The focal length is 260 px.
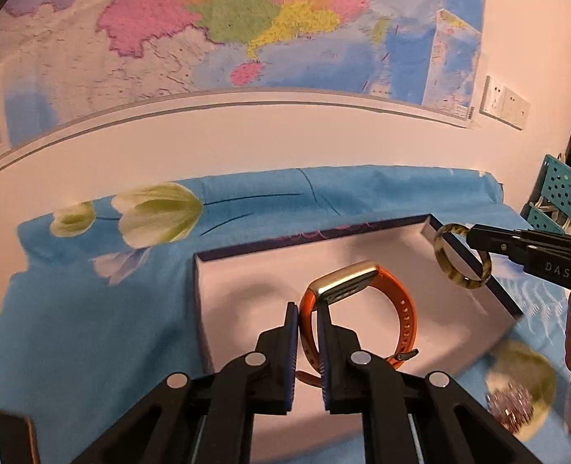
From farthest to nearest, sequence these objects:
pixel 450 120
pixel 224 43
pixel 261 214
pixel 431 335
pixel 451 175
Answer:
pixel 451 175 → pixel 450 120 → pixel 261 214 → pixel 224 43 → pixel 431 335

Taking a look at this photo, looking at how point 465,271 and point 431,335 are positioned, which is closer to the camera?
point 431,335

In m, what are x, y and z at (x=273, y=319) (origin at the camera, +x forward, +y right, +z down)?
(0.210, -0.011, 0.075)

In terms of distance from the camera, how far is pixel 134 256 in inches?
10.20

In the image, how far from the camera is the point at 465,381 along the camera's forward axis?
0.505ft

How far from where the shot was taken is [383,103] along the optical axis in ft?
1.054

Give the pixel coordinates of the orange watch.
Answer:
(387, 304)

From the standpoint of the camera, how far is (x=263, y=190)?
331 millimetres

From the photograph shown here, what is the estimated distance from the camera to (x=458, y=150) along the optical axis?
1.357 ft

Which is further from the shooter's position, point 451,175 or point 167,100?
point 451,175

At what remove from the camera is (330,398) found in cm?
6.0

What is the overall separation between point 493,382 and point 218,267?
295 millimetres

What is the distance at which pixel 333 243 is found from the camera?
0.901 feet

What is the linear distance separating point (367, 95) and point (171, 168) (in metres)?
0.281

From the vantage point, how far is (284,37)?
0.235 metres

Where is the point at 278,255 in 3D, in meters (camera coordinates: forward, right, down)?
(0.258, -0.008, 0.023)

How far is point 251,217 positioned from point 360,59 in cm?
26.2

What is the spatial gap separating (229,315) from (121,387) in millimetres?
119
